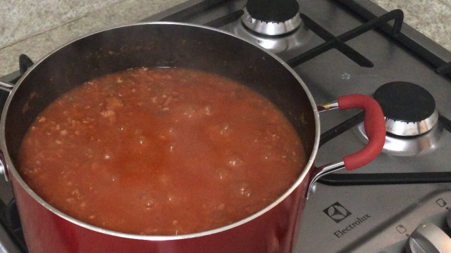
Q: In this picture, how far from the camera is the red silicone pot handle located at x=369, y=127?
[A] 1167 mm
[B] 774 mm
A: B
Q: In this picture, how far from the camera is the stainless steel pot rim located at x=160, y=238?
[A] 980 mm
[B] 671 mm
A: B
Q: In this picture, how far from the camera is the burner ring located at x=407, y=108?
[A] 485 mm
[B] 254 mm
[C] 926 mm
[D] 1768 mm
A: C
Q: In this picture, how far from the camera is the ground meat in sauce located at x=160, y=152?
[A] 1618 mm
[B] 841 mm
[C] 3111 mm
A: B
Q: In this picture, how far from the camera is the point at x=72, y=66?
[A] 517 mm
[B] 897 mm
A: B
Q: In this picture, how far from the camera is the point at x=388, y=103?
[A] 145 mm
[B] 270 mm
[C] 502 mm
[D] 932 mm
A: D
